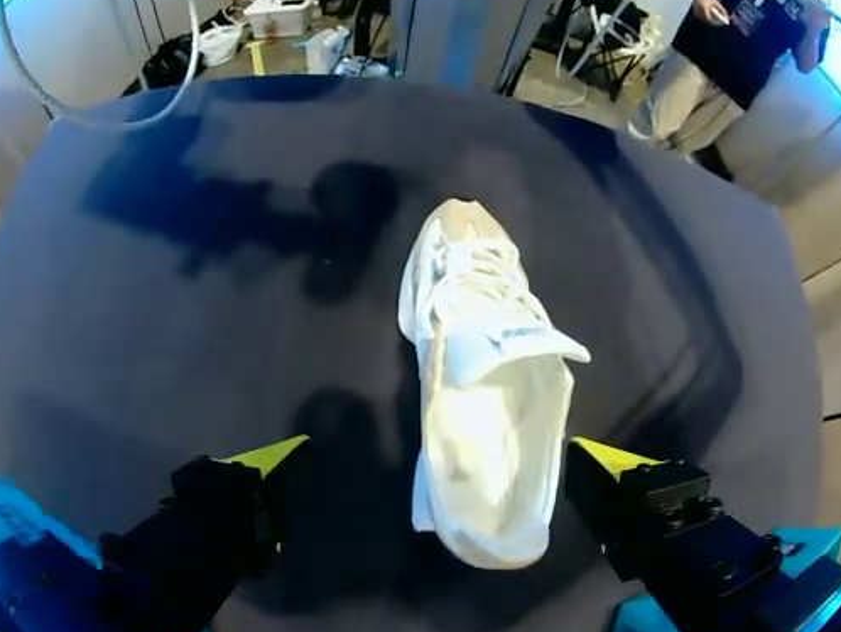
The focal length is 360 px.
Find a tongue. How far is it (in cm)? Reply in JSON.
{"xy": [475, 354], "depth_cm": 16.4}
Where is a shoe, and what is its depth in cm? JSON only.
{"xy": [450, 283], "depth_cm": 22.4}
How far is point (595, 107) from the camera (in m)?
1.697
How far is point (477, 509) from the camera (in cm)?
19.1
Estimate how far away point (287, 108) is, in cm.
37.5
